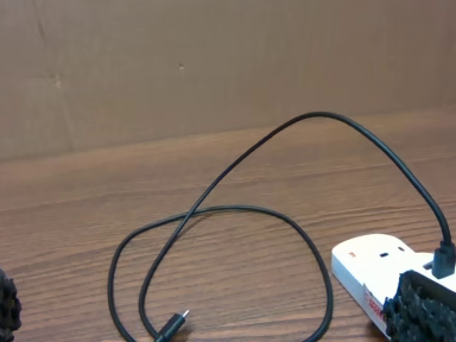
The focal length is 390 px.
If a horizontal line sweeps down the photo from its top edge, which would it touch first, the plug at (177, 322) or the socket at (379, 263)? the socket
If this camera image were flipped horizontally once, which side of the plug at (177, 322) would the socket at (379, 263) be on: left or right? left
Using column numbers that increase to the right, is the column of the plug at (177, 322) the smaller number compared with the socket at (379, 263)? yes
